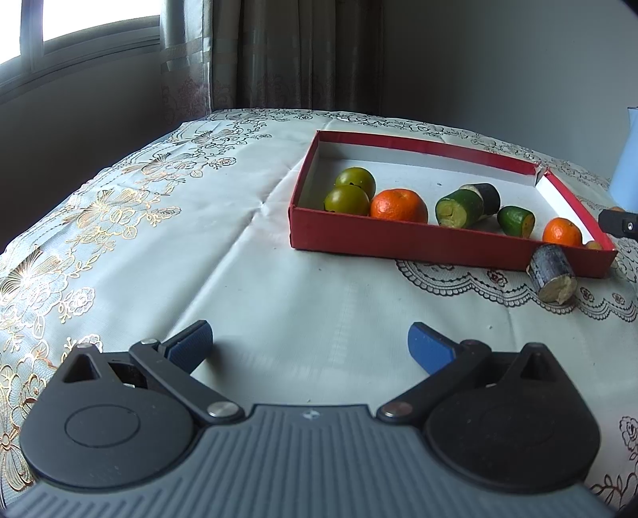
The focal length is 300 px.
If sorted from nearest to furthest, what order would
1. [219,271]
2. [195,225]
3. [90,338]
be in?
[90,338] < [219,271] < [195,225]

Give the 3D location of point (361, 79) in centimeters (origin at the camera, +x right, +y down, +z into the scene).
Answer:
(21.4, -72.9, 108.2)

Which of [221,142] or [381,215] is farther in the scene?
[221,142]

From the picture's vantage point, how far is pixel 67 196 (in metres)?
0.543

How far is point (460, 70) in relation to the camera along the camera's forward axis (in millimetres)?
898

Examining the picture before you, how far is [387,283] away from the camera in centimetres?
18.6

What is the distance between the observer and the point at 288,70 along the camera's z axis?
728mm

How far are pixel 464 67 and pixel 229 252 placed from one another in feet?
3.909

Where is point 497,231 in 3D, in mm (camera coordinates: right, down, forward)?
(171, -20, 233)

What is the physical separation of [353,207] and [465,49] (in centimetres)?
114.1

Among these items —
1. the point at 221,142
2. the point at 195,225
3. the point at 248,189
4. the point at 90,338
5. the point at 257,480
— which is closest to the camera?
the point at 257,480

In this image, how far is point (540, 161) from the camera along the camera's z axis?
1.465 feet

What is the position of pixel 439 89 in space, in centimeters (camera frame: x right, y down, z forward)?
(52.6, -66.7, 99.8)

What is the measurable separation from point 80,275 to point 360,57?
3.975 feet

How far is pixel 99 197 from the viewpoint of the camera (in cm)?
28.0

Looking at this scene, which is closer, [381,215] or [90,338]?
[90,338]

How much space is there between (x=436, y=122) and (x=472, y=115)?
0.541ft

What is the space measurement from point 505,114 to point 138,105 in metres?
1.232

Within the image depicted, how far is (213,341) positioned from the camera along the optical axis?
0.149m

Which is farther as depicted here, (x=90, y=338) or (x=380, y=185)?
(x=380, y=185)

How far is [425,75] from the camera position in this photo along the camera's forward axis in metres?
1.001

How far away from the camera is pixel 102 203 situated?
269 millimetres

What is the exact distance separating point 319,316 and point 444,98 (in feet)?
3.947
